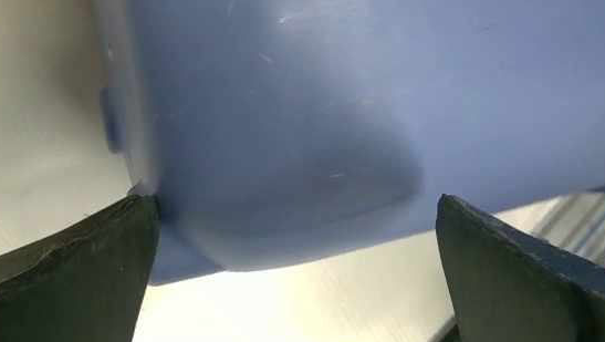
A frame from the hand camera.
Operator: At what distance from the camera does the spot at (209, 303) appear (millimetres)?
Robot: About 313 millimeters
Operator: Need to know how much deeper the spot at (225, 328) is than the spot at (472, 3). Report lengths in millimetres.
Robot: About 184 millimeters
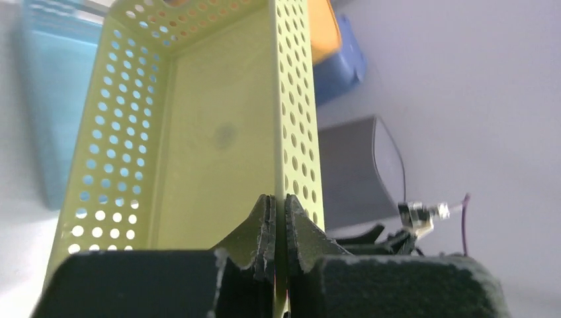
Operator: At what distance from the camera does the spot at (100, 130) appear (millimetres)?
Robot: About 244 millimeters
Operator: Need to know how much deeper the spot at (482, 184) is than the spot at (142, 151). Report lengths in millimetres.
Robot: About 461 millimeters
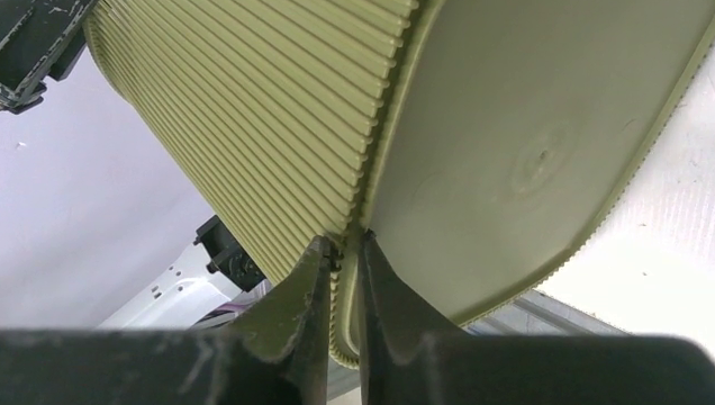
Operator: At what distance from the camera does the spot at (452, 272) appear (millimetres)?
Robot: About 211 millimeters
